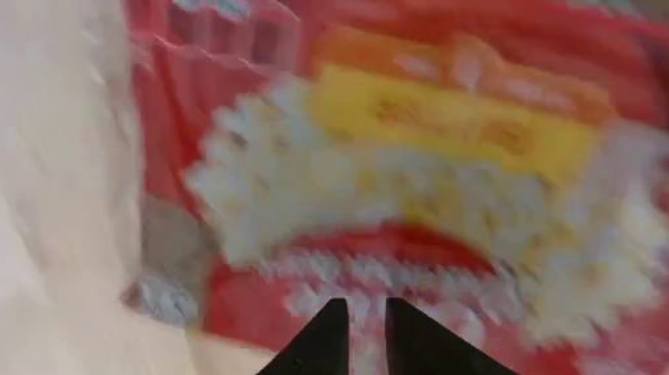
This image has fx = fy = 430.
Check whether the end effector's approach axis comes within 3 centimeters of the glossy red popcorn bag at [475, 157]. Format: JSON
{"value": false}
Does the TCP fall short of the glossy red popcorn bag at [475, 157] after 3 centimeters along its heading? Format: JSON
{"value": false}
